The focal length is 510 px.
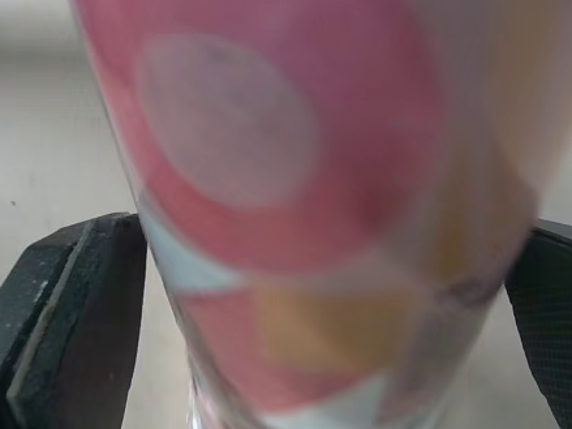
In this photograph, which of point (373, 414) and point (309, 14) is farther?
point (373, 414)

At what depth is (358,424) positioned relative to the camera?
0.078 metres

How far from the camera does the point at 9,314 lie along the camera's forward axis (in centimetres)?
6.2

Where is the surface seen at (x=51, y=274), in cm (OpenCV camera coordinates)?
(-3.1, 0.8, 6.7)

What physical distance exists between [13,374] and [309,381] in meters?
0.036

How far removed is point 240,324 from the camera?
0.068 m

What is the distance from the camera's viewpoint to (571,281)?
77mm

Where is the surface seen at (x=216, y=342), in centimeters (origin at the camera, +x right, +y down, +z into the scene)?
(-1.0, 1.8, 7.2)

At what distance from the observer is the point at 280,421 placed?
0.076 meters

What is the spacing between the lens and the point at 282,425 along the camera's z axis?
3.01 inches

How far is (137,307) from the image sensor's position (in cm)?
8.3

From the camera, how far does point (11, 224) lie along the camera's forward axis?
16.9 centimetres

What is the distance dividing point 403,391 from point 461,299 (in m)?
0.016

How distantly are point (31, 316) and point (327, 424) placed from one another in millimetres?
43

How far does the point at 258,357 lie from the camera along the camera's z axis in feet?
0.228

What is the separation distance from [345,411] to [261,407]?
0.039ft

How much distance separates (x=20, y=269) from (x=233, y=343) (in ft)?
0.100

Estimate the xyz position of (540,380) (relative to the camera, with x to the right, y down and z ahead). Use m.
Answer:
(0.041, 0.026, 0.085)
